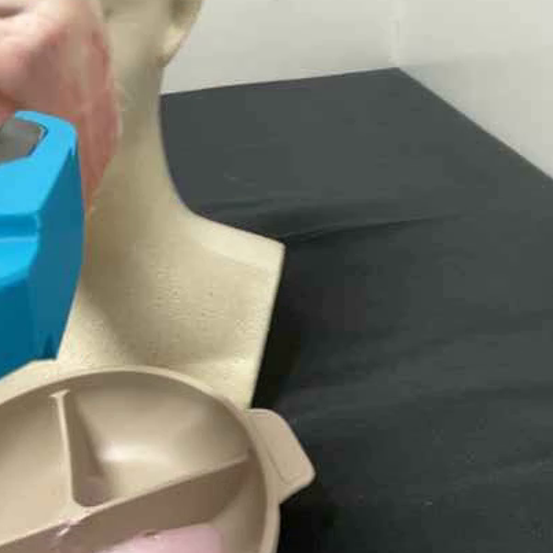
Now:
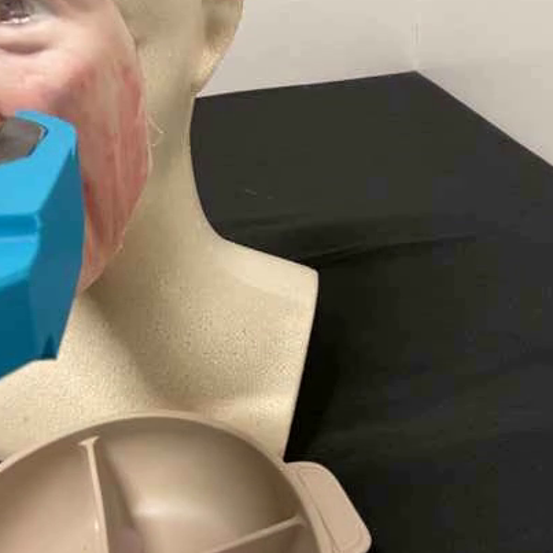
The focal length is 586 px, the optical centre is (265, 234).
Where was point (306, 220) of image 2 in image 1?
[281, 204]
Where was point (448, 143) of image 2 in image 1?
[421, 135]
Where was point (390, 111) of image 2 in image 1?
[369, 105]
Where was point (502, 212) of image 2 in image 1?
[467, 197]
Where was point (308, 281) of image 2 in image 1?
[273, 251]
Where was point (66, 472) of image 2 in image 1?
[39, 420]
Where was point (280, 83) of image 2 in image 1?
[265, 76]
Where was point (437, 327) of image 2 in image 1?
[397, 300]
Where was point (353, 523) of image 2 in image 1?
[298, 458]
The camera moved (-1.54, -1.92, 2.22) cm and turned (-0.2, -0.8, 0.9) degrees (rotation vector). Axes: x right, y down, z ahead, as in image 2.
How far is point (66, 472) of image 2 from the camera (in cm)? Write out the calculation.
In image 1: (39, 420)
Lens distortion: small
Without the rotation = (39, 420) rotated by (0.2, 0.8, -0.9) degrees = (52, 420)
Shift in y = 420 - 472 = -52 px
Pixels from centre = 420 - 234 = 186 px
Depth = (focal length · move down - pixels from centre · move ahead) / shift = (586 · (-1.92) - 186 · 2.22) / (-52) = (-1125.12 - 412.92) / (-52) = -1538.04 / (-52) = 29.6 cm
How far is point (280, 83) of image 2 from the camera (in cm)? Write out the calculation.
In image 1: (265, 76)
Lens distortion: small
Without the rotation = (265, 76) rotated by (0.2, 0.8, -0.9) degrees = (271, 74)
Shift in x = 271 - 280 = -9 px, too small to triangulate
Depth ≈ 97.6 cm
